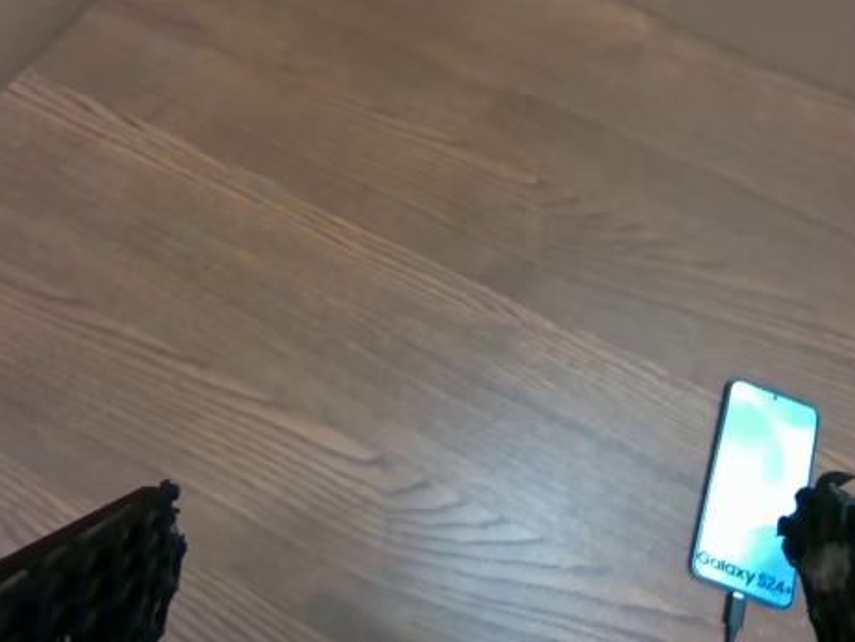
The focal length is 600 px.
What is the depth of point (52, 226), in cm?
49.4
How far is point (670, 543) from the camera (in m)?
0.44
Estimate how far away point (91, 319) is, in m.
0.47
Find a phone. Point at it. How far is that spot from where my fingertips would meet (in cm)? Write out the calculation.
Where the fingertips would meet: at (461, 522), depth: about 9.5 cm
Phone: at (759, 472), depth: about 46.4 cm
Forward = object depth - fingertip depth = 46.4 - 9.5 = 36.9 cm
Right of the fingertips: about 22.8 cm
Down from the fingertips: about 9.3 cm
Straight-line distance = sqrt(forward^2 + right^2 + down^2) = sqrt(36.9^2 + 22.8^2 + 9.3^2) = 44.4 cm
